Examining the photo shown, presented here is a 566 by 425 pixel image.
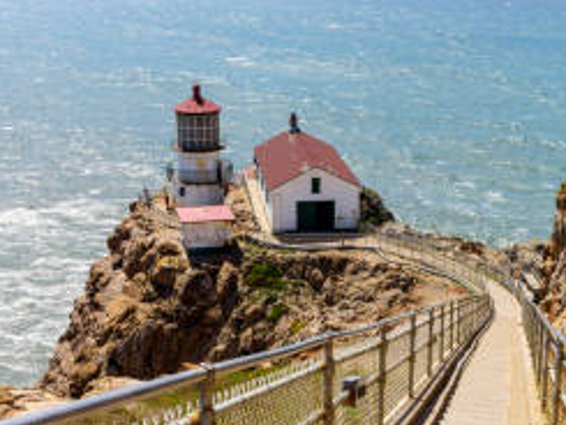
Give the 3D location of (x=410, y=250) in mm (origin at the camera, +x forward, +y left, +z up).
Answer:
(40704, -5778, -1764)

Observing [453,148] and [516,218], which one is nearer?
[516,218]

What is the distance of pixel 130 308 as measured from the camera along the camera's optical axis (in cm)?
3690

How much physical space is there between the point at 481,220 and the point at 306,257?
75.9 ft

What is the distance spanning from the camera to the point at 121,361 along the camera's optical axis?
115 ft

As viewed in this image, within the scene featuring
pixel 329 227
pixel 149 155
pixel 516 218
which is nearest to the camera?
pixel 329 227

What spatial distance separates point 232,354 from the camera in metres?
35.5

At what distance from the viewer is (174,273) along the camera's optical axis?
38823mm

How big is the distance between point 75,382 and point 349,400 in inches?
1161

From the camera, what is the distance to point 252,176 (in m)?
53.6

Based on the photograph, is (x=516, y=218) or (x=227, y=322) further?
(x=516, y=218)

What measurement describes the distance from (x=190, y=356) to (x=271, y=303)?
4.09m

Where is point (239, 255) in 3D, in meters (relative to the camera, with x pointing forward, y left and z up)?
(40.46, 1.98, -1.96)

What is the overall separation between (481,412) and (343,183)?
31.9 metres

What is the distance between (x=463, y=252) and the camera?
42.3m

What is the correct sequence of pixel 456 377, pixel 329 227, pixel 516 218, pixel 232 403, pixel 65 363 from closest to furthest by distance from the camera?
pixel 232 403, pixel 456 377, pixel 65 363, pixel 329 227, pixel 516 218

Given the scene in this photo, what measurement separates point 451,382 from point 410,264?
24.1 meters

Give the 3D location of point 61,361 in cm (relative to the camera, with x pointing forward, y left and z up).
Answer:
(3749, 935, -630)

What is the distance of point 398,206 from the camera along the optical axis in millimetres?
61760

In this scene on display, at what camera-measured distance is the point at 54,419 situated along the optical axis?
3.14 meters

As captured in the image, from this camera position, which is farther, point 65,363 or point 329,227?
point 329,227

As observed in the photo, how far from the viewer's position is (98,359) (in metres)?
35.1

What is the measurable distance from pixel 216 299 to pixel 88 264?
14.7m
